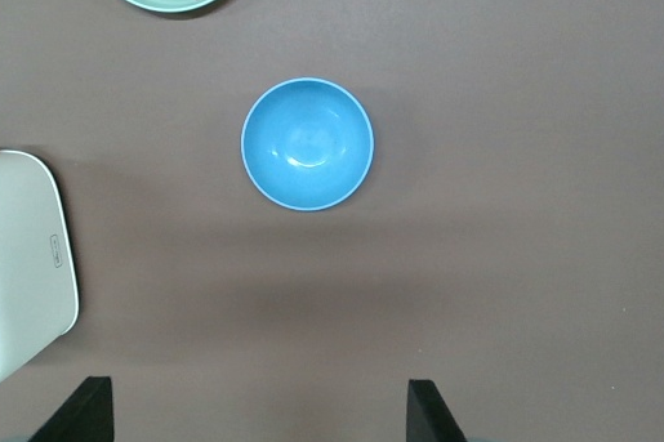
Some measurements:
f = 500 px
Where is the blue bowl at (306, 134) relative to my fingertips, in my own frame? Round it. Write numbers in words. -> right two centimetres / up ten centimetres / forward thirty-nine centimetres
